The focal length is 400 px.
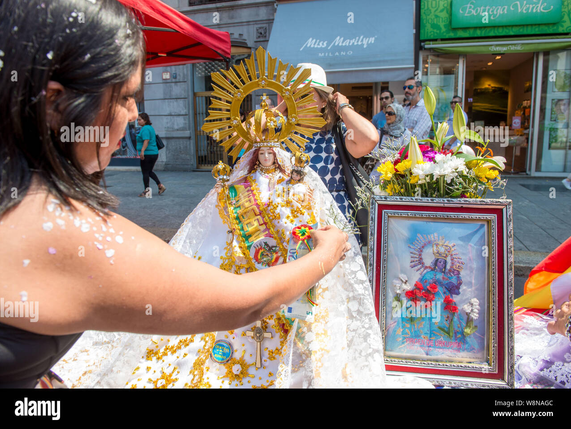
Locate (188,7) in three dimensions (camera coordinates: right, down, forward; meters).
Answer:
(-2.82, -5.98, 11.65)

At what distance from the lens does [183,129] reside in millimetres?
11926

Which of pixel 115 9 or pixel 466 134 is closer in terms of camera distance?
pixel 115 9

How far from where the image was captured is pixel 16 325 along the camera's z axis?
2.18ft

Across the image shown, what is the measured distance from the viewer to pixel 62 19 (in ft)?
2.22

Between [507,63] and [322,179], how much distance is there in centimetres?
979

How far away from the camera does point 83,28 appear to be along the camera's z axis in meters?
0.69

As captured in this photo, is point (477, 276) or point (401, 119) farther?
point (401, 119)

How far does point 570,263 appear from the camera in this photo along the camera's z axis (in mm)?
2472

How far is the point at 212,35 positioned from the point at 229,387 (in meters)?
4.76

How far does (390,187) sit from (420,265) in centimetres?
41

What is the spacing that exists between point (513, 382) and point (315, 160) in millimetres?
1580

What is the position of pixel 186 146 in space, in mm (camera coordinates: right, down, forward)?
(-2954, -2018, 11989)

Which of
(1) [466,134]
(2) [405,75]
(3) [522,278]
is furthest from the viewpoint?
(2) [405,75]

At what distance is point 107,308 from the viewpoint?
70cm

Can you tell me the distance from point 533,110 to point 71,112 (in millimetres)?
11038

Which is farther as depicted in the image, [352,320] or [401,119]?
[401,119]

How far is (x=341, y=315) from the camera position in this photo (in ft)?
5.67

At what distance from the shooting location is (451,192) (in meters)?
1.90

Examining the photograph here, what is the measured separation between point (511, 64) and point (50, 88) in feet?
38.4

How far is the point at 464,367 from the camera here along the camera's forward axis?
1789 millimetres

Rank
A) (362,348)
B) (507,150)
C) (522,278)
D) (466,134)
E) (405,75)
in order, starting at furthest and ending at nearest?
(507,150) > (405,75) > (522,278) > (466,134) > (362,348)

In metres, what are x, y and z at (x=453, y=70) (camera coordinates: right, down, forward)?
(3.97, -3.41, 9.55)
